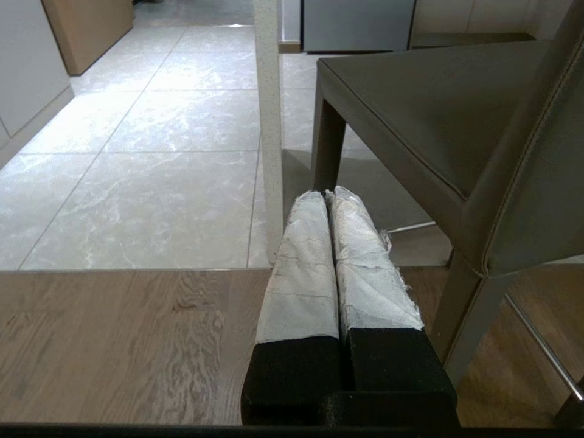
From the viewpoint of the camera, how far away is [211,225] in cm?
115.8

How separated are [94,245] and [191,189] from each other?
349 mm

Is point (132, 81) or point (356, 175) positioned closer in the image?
point (356, 175)

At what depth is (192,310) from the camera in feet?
3.034

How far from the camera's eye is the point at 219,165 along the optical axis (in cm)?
140.0

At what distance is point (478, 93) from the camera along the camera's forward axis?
484 mm

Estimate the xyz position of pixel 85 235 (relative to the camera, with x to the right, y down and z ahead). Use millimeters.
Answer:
(-588, 46, 1119)

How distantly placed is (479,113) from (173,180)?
3.563 ft

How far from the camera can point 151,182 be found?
52.43 inches

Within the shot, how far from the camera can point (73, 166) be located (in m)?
1.394

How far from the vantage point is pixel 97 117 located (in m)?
1.704

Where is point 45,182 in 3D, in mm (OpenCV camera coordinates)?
(-825, -121, 1316)

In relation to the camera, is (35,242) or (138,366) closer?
(138,366)

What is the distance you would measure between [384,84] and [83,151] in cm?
132.5

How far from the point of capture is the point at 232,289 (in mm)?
974

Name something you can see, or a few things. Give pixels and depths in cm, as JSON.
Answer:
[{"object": "grey stool", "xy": [510, 140], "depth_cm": 26.0}]

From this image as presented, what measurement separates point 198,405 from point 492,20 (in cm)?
249.0

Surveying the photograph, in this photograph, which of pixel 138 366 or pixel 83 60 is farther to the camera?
pixel 83 60
